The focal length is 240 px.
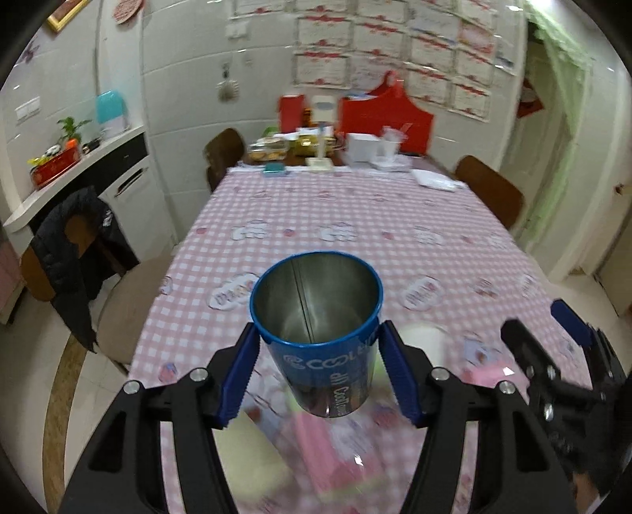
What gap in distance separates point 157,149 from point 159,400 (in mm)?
1513

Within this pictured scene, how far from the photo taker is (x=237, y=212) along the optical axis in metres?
0.53

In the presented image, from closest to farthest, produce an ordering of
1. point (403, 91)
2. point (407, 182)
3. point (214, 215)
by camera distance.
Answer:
point (214, 215)
point (407, 182)
point (403, 91)

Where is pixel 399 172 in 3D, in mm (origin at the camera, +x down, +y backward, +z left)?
(-303, -735, -266)

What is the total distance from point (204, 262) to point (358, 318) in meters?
0.35

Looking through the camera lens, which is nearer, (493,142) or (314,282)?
(314,282)

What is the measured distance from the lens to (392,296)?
1.228ft

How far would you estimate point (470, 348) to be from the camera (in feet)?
0.99

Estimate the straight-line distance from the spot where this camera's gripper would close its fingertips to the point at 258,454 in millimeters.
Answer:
146

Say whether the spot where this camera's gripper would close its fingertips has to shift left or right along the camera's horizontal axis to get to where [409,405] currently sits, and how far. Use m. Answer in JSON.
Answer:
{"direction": "right", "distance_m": 0.032}

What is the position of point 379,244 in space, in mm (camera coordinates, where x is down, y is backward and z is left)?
(-39, -466, -119)

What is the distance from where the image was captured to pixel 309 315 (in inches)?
5.99

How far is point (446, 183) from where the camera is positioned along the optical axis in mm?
690

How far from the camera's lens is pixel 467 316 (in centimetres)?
34.5

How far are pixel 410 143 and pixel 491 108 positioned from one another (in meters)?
0.68

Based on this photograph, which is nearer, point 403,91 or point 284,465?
point 284,465

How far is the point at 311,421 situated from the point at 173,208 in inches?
62.20

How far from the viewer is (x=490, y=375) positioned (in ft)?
0.71

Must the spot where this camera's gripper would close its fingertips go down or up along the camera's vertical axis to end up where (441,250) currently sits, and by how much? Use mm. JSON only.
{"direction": "up", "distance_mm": 65}

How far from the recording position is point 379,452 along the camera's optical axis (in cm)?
20.6

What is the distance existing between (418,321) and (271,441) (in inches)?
10.35

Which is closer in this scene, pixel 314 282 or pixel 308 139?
pixel 314 282

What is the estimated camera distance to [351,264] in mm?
134

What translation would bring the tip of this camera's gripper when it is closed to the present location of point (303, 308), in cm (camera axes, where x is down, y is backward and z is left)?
(-0.7, -2.0, 1.0)

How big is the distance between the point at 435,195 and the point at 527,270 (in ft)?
1.15

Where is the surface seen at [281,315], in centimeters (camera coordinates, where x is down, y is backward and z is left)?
(3.0, -14.1, 2.2)

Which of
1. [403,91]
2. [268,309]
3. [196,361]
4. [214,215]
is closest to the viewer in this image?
[268,309]
